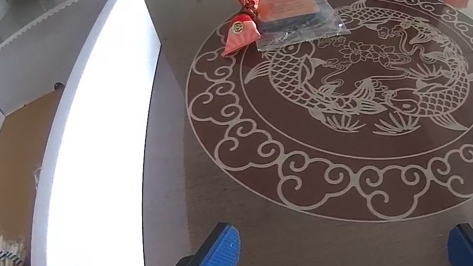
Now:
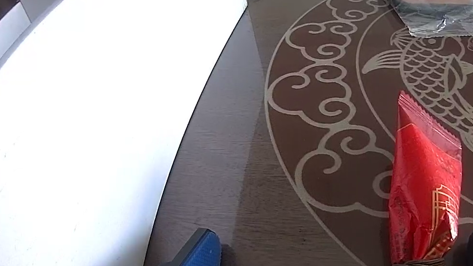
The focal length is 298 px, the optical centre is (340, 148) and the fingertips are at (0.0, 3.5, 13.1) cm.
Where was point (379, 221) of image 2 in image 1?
[264, 169]
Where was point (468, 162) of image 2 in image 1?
[314, 125]
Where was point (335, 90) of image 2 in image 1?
[229, 99]
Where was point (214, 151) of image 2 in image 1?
[164, 155]
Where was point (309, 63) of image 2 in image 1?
[211, 84]
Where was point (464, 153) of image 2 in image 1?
[311, 121]
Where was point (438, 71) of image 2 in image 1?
[294, 70]
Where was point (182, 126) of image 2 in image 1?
[143, 147]
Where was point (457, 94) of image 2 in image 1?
[307, 83]
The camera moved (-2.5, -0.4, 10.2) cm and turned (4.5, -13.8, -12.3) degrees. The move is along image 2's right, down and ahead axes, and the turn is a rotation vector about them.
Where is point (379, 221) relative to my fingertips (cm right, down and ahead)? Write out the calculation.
Same point in image 1: (264, 169)
Lens distortion: too large to triangulate
Depth ≈ 12.1 cm
Right of the camera = (x - centre x) * depth / focal length = (379 - 340) * 12.1 / 298 = 1.6 cm
Down from the camera = (y - centre y) * depth / focal length = (221 - 148) * 12.1 / 298 = 3.0 cm
Offset = (right, down, depth) - fingertips = (1.6, 3.0, 12.1) - (0.0, 3.5, 13.1) = (1.6, -0.5, -1.0) cm
Would the fingertips close on that exact spot? yes
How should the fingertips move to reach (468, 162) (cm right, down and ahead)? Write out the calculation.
Same point in image 1: (314, 125)
Lens distortion: too large to triangulate
Depth ≈ 13.7 cm
Right of the camera ≈ 6.3 cm
Down from the camera ≈ 0.7 cm
Offset = (right, down, depth) - fingertips = (6.3, 0.7, 13.7) - (0.0, 3.5, 13.1) = (6.3, -2.8, 0.6) cm
Would the fingertips close on that exact spot? no
